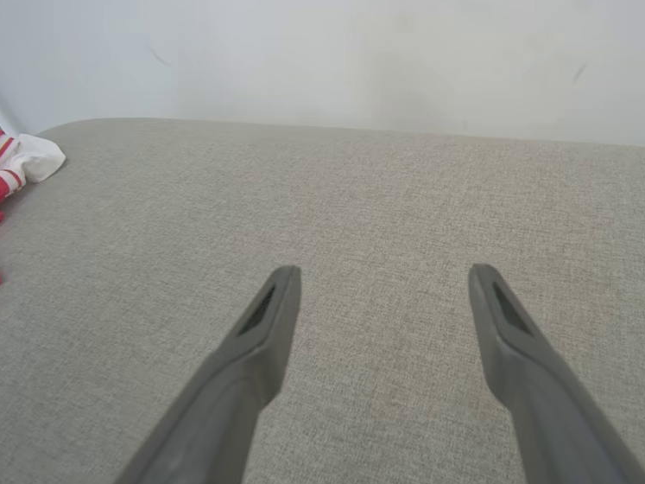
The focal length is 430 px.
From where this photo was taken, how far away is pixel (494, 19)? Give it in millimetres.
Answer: 394 mm.
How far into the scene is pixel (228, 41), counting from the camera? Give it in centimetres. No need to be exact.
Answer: 57 cm.
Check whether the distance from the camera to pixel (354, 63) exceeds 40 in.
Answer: No.
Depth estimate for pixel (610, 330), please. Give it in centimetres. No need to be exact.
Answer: 16 cm.
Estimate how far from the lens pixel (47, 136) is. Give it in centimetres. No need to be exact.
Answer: 54 cm.
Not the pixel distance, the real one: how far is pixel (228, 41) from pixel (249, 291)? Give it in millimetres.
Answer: 449 mm.
